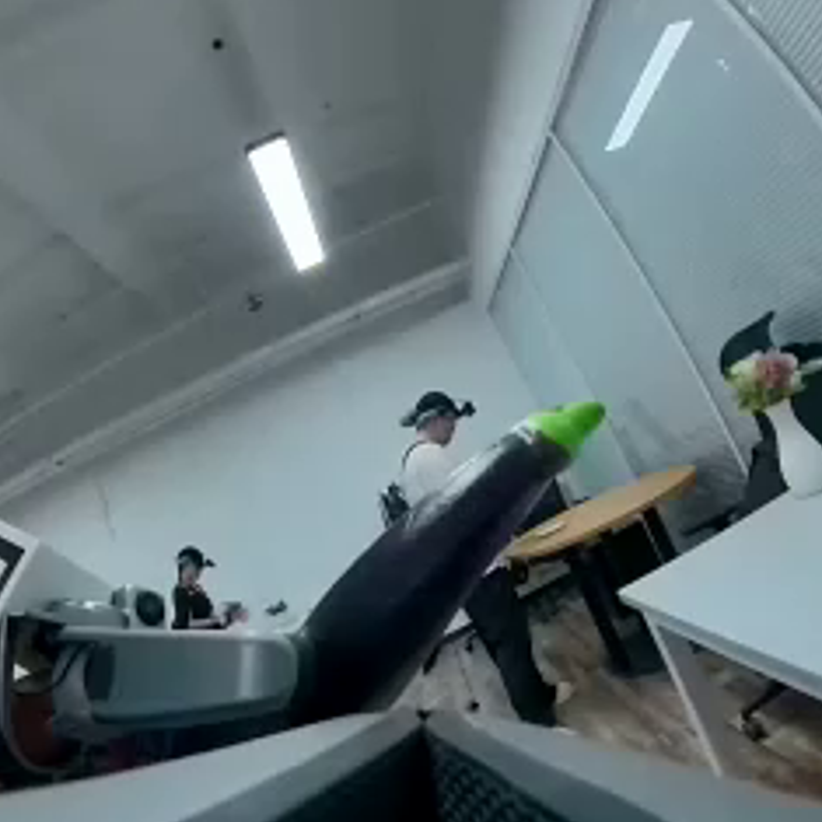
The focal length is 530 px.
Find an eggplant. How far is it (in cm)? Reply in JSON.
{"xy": [386, 613], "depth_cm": 17.1}
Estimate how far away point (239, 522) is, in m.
4.376
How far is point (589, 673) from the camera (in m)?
2.620
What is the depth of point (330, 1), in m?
2.432
